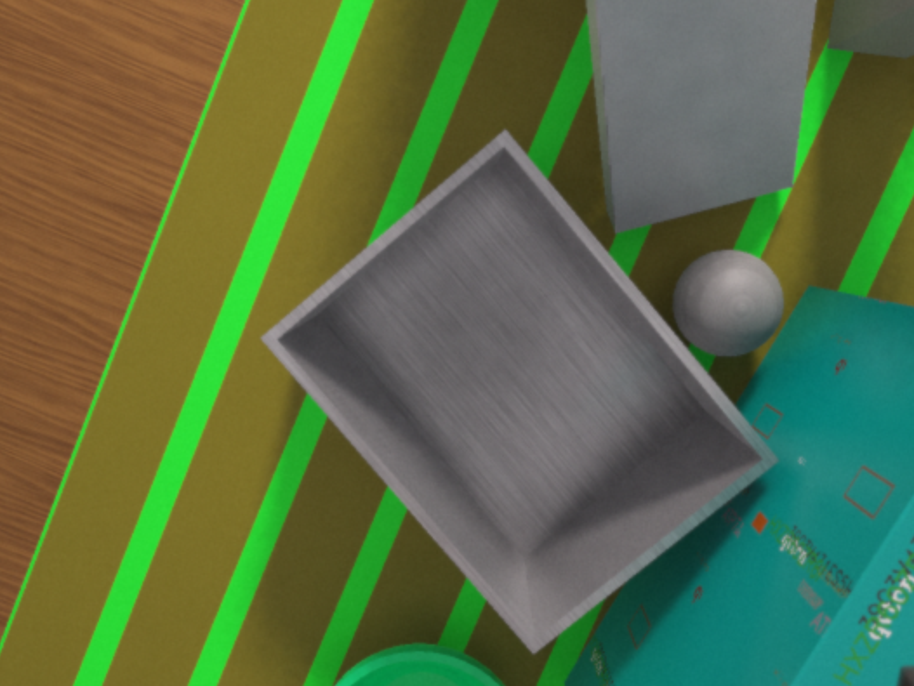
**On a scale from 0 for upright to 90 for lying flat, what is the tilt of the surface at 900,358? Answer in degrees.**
0°

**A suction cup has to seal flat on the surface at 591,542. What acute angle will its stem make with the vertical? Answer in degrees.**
90°

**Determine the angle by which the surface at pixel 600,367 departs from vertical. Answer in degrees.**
90°

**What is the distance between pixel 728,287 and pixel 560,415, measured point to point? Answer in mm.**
85 mm

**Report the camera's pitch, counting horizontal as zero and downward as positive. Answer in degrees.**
82°

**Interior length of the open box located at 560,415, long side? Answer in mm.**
129 mm

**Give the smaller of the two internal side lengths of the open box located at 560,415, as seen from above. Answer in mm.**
94 mm

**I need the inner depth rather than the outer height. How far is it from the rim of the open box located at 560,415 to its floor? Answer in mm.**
75 mm

